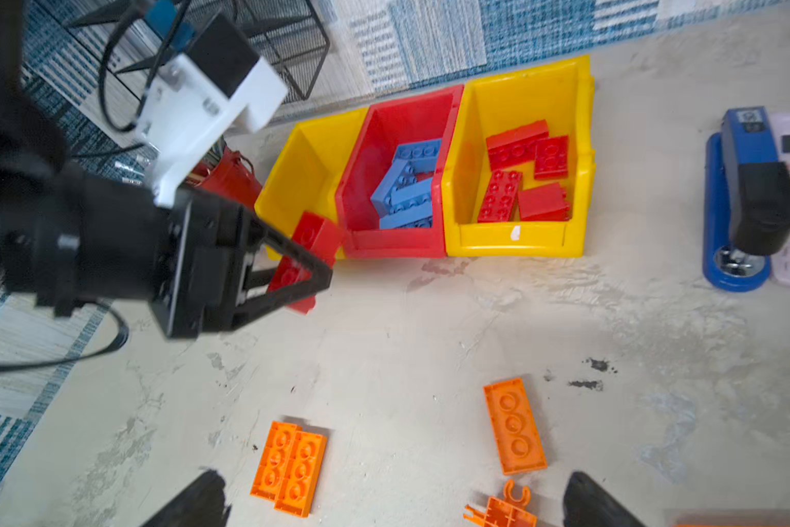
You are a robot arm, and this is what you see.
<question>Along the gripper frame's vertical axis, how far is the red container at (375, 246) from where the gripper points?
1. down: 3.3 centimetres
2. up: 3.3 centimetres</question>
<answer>1.</answer>
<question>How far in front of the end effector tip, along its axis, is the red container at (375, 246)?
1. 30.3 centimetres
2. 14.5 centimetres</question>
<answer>1.</answer>
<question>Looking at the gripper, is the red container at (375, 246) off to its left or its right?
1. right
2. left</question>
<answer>2.</answer>
